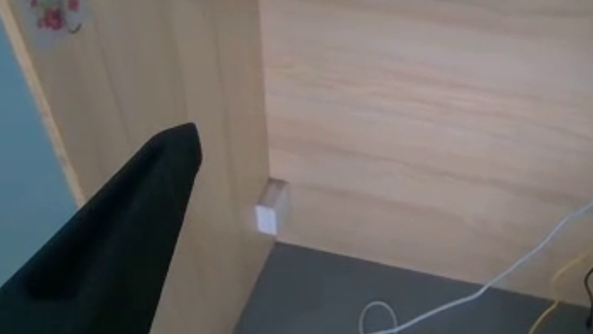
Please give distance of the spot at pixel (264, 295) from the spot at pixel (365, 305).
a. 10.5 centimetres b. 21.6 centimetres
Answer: b
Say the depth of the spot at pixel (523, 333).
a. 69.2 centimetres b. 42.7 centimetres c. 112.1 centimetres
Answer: c
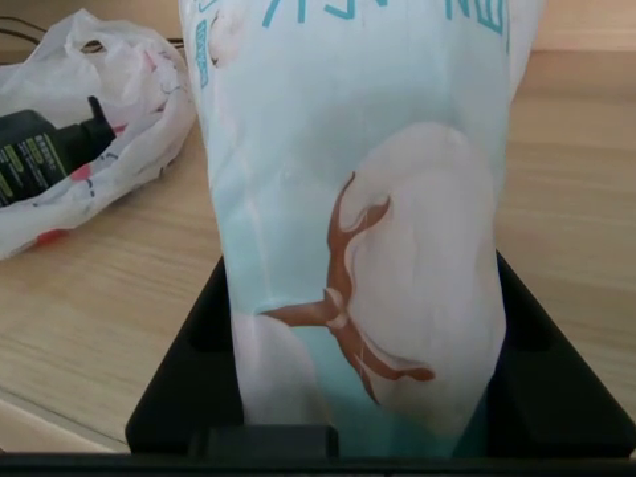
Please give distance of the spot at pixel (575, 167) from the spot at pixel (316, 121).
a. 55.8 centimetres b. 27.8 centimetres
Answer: b
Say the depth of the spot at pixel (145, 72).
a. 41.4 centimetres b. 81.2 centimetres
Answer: a
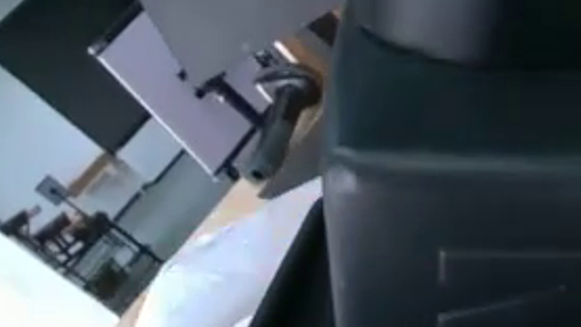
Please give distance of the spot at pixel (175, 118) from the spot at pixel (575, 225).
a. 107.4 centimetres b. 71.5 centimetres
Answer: a
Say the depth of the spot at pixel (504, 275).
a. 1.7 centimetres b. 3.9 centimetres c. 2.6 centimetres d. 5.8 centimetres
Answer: d
